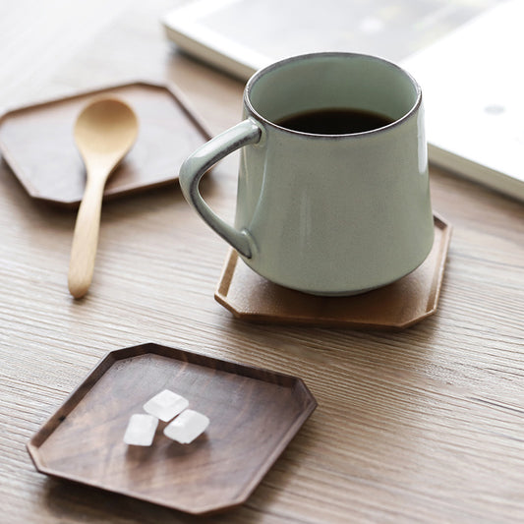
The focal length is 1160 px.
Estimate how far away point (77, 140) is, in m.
0.640
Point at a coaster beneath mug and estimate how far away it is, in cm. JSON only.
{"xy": [338, 310], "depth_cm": 53.8}
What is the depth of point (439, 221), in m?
0.588
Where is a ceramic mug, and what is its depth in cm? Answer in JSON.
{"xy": [325, 178], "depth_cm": 49.3}
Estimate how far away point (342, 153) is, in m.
0.487
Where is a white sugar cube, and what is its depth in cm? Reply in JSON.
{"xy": [165, 405], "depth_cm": 48.8}
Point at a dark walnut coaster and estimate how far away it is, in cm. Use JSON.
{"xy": [167, 462], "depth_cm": 46.9}
